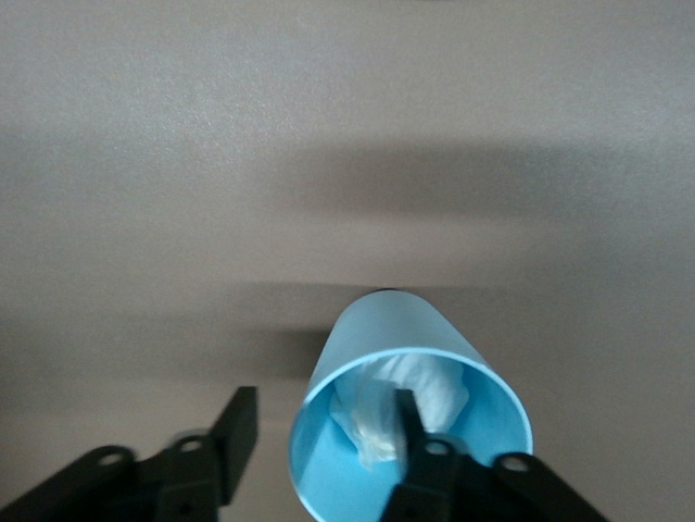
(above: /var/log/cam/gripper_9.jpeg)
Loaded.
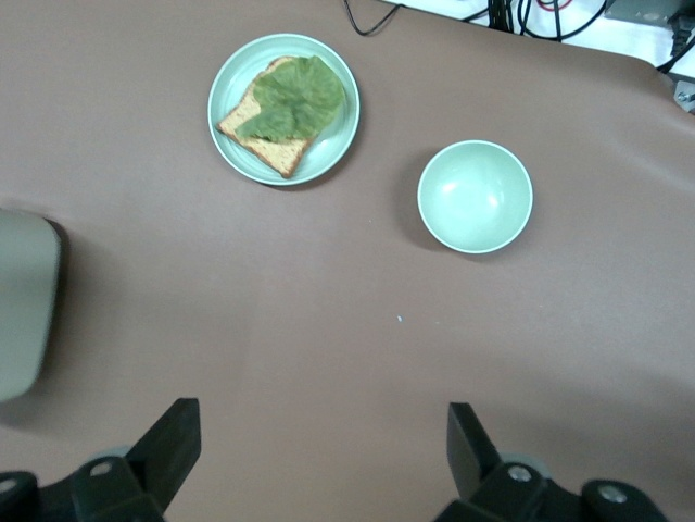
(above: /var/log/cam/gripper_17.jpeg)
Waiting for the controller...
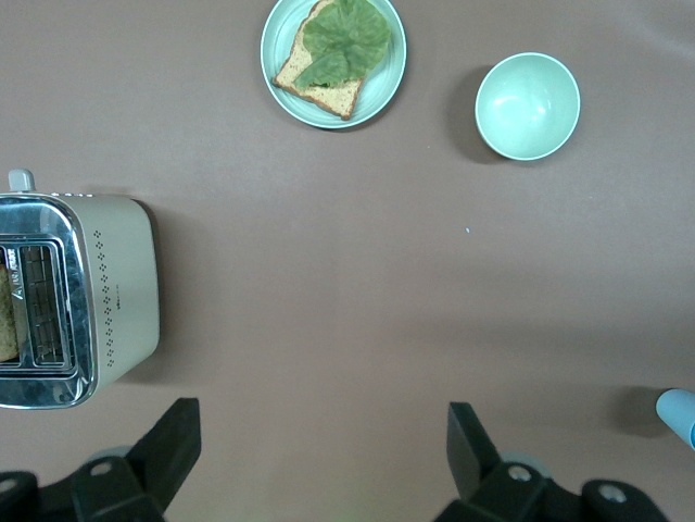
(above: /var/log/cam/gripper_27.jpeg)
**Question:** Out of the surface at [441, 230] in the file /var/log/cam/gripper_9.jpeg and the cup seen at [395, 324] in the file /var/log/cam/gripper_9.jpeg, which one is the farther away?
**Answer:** surface at [441, 230] in the file /var/log/cam/gripper_9.jpeg

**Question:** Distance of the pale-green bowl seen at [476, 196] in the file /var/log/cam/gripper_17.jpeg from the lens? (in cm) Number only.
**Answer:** 54.2

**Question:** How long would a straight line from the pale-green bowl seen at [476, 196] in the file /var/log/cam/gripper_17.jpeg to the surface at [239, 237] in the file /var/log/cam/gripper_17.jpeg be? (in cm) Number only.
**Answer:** 31.7

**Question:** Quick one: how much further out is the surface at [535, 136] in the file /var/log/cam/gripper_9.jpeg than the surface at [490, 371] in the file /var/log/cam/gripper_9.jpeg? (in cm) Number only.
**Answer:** 5.8

